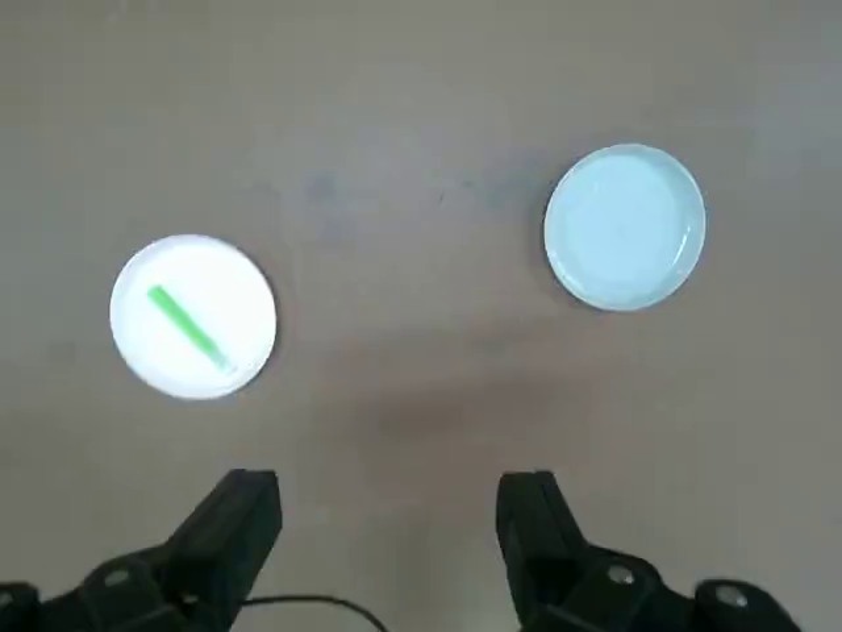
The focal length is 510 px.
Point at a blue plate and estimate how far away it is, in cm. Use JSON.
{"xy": [625, 228], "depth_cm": 58.2}
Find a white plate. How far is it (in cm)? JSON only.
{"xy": [234, 294], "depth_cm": 57.3}
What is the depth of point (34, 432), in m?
0.594
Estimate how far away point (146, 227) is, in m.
0.567
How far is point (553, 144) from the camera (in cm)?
57.1
